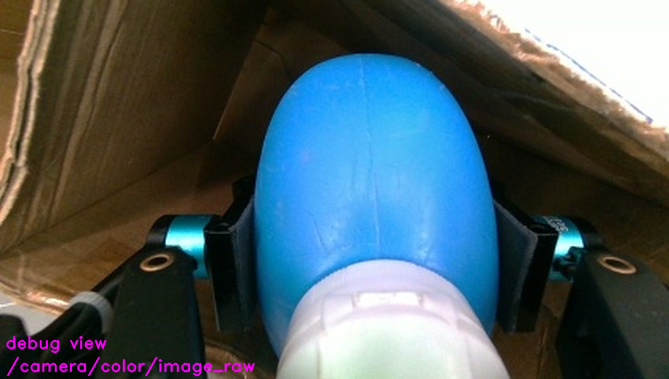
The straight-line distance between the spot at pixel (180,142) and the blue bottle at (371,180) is 0.130 m.
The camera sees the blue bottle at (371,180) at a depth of 0.076 m.
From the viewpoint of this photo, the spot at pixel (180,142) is 0.172 m away.
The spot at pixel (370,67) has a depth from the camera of 0.091 m.
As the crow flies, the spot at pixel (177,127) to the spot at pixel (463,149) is 0.128 m.
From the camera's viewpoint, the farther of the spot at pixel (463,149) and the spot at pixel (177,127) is the spot at pixel (177,127).
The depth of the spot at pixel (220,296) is 0.081 m.
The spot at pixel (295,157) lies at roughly 0.083 m from the camera.
